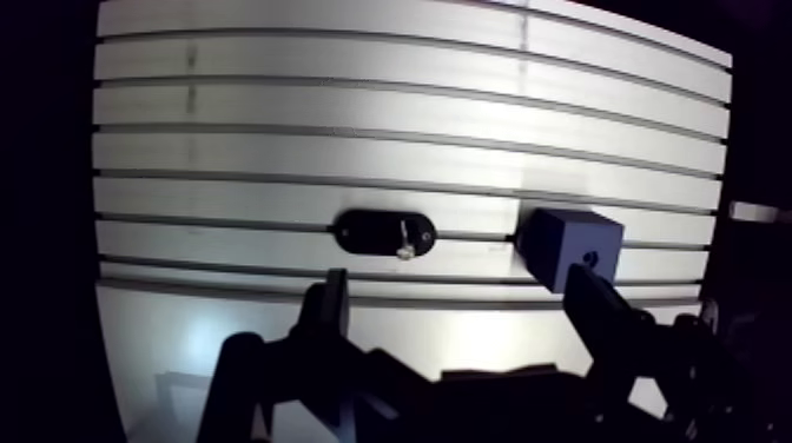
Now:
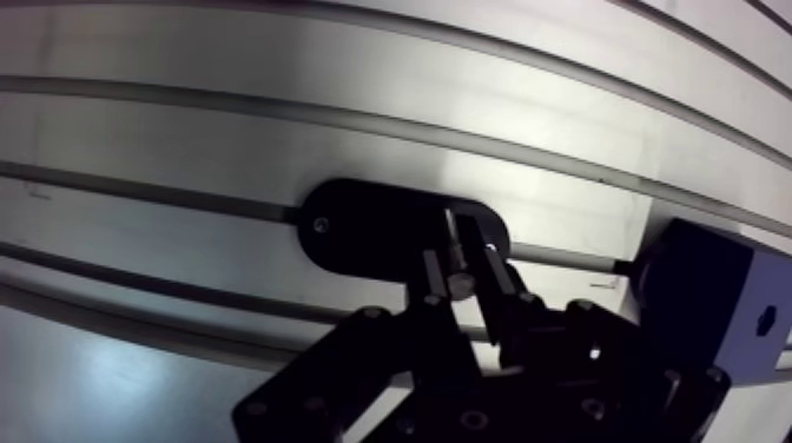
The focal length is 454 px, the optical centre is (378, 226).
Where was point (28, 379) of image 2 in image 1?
[184, 337]
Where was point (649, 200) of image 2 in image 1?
[518, 201]
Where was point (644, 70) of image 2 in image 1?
[507, 132]
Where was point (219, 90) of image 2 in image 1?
[292, 173]
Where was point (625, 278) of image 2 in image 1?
[510, 243]
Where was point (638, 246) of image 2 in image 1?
[515, 226]
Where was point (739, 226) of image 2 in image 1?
[590, 207]
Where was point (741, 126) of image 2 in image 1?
[584, 148]
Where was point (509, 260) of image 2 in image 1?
[440, 240]
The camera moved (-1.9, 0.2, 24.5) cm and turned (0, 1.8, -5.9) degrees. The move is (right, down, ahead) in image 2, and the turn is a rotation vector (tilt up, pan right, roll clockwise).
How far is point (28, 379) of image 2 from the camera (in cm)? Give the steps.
Same point in image 1: (184, 337)
Lens distortion: too large to triangulate
Depth ~ 21.6 cm
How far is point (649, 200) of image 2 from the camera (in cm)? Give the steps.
Same point in image 1: (518, 201)
Lens distortion: too large to triangulate
Depth ~ 22.9 cm
